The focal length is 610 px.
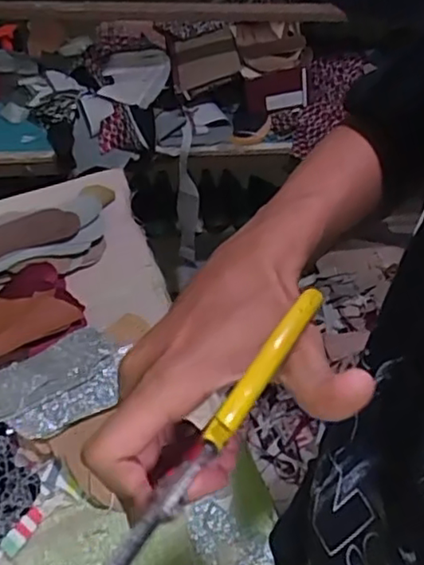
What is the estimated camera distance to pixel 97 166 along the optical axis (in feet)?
4.15

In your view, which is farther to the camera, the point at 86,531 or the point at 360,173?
the point at 86,531

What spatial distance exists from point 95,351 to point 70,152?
1.953 ft

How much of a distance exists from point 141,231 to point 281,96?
0.50m

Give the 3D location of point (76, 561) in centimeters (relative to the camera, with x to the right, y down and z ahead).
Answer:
(-13.3, 28.0, 68.5)

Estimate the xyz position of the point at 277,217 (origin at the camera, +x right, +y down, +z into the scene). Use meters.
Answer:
(0.040, -0.040, 0.361)

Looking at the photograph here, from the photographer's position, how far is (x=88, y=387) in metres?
0.75

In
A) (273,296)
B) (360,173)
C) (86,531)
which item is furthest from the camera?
(86,531)

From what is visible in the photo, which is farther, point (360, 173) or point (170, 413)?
point (360, 173)

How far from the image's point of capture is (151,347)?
300mm

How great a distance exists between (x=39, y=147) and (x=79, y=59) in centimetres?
21.4

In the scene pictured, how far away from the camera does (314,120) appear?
1.27m

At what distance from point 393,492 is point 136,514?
0.13m

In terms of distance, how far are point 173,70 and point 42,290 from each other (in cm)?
66.9

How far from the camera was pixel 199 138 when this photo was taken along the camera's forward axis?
49.71 inches

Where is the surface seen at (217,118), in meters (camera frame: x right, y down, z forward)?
(0.014, -0.352, 1.279)

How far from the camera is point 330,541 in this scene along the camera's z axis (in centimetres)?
38.4

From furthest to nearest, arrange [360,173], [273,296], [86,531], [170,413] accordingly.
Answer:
1. [86,531]
2. [360,173]
3. [273,296]
4. [170,413]

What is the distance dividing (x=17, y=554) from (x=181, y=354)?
0.50 meters

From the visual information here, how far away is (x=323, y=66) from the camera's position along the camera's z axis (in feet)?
4.23

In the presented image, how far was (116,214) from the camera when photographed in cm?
97.8

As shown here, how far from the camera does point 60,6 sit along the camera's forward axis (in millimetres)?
1119
